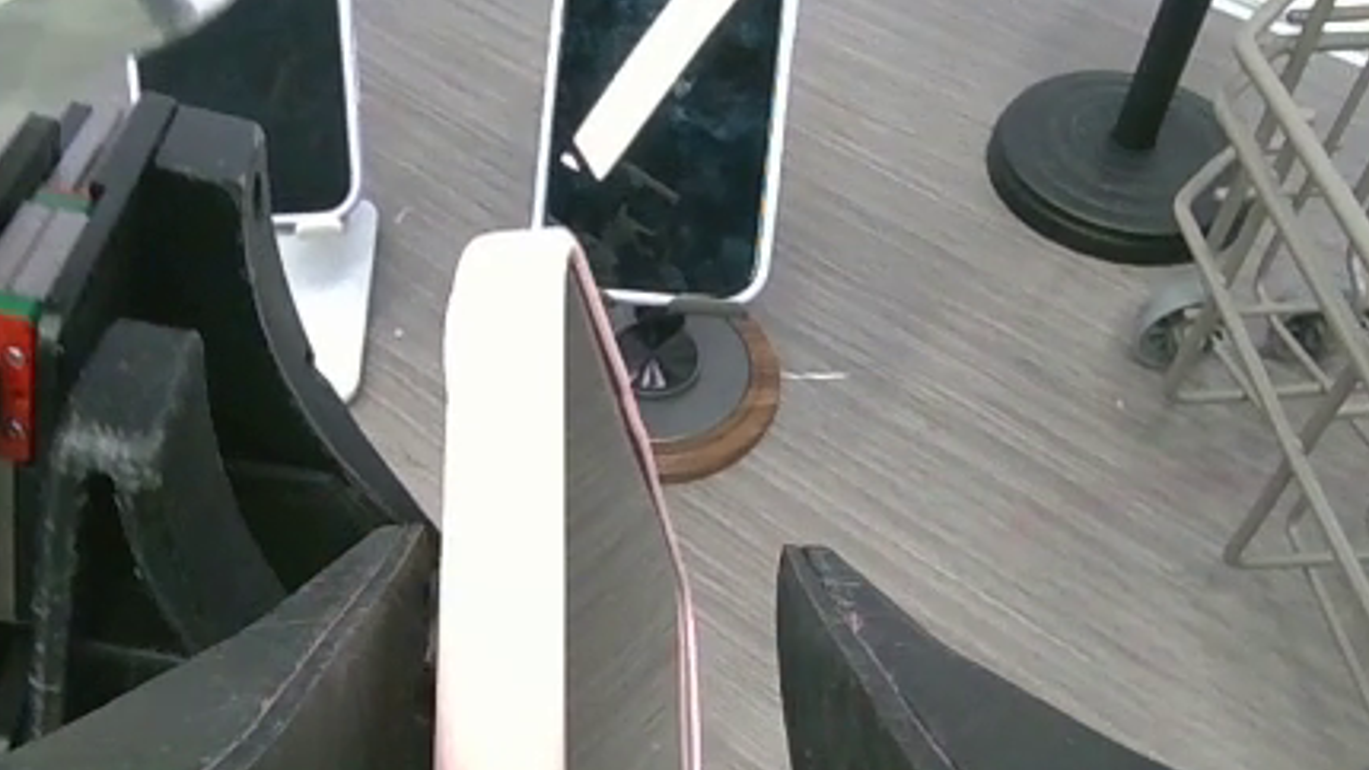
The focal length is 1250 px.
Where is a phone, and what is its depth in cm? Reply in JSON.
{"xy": [673, 14], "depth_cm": 38.6}
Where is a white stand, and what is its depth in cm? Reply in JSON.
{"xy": [342, 268], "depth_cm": 49.1}
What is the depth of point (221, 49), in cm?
41.4
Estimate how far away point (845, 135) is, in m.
0.553
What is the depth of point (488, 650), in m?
0.121
